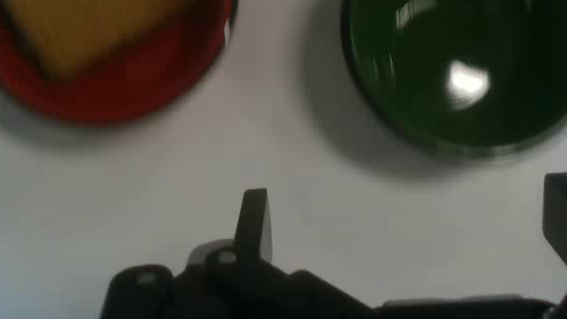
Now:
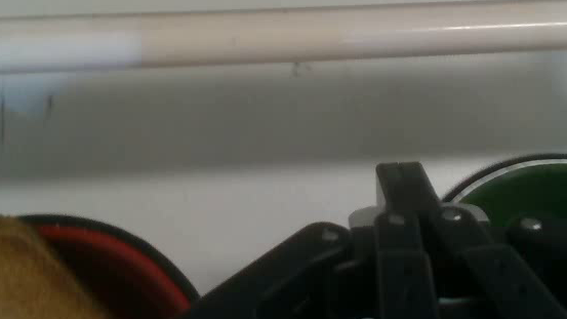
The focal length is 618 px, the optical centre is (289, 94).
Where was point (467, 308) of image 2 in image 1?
on the gripper
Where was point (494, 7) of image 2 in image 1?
out of view
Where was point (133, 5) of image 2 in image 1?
out of view
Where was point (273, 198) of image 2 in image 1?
out of view
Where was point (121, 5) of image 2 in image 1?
out of view
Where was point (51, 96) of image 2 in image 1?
out of view
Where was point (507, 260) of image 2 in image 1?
on the gripper
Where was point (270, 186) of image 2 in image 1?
out of view
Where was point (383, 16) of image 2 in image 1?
out of view
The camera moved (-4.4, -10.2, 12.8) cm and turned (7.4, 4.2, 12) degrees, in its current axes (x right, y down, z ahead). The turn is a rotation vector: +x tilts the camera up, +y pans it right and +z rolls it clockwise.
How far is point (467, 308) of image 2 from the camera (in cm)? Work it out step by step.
In image 1: it moves with the camera, so can't triangulate
Depth ≈ 11.1 cm
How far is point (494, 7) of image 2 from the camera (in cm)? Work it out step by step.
In image 1: out of view, so can't triangulate
Depth ≈ 22.8 cm
